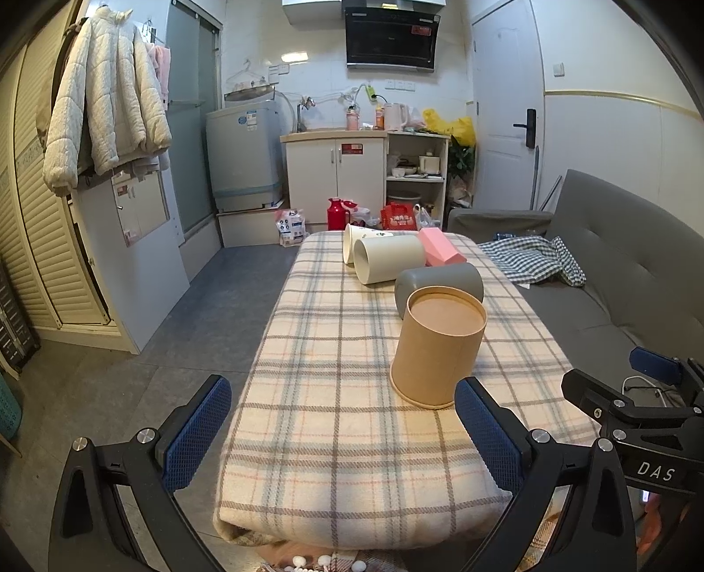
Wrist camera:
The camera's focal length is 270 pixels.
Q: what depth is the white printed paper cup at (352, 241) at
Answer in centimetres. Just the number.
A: 46
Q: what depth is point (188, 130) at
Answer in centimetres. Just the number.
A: 136
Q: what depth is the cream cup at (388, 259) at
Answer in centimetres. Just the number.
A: 41
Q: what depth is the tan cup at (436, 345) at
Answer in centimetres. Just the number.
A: 21
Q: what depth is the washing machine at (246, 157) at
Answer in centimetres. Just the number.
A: 166
